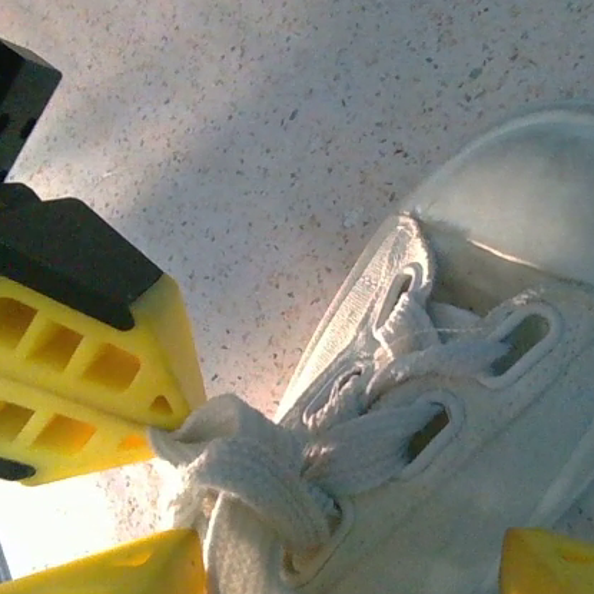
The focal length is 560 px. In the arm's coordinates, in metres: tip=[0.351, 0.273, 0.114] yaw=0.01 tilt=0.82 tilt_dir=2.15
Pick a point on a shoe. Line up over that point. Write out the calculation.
Shoe: at (501, 342)
Where the gripper would land: (444, 531)
Offset right in the picture ≈ 0.016 m
Offset up in the picture ≈ 0.043 m
Picture right, in the arm's axes = (cos(yaw), sin(yaw)) = (cos(0.01), sin(0.01)) = (1.000, 0.010)
Picture up, in the arm's axes = (-sin(yaw), cos(yaw)) = (-0.010, 1.000)
Move = offset right * picture right + offset up * picture up = 0.016 * (1.000, 0.010) + 0.043 * (-0.010, 1.000) = (0.016, 0.043) m
New position = tip + move = (0.351, 0.273) + (0.016, 0.043) = (0.367, 0.316) m
Distance to move = sqrt(0.016^2 + 0.043^2) = 0.046 m
Lined up to begin with (within 0.02 m)? 0.046 >= 0.02, so no
